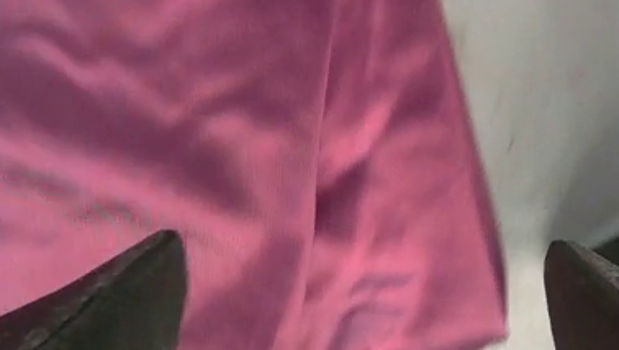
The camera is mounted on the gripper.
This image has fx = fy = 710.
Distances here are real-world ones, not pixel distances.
Prompt: Pixel (478, 167) to pixel (439, 64), how far? Answer in a sentence.
Response: The distance of pixel (478, 167) from pixel (439, 64) is about 4.9 cm.

Prompt: please estimate depth for pixel (439, 64)
Answer in a sentence.
Response: Pixel (439, 64) has a depth from the camera of 25.8 cm.

Prompt: I'd like the distance from the camera to pixel (15, 25). Answer in a sentence.
Response: The distance from the camera to pixel (15, 25) comes out to 22.9 cm.

Prompt: I'd like to know the distance between pixel (231, 265) and pixel (400, 228). Answer in a sentence.
Response: A straight line from pixel (231, 265) to pixel (400, 228) would be 6.8 cm long.

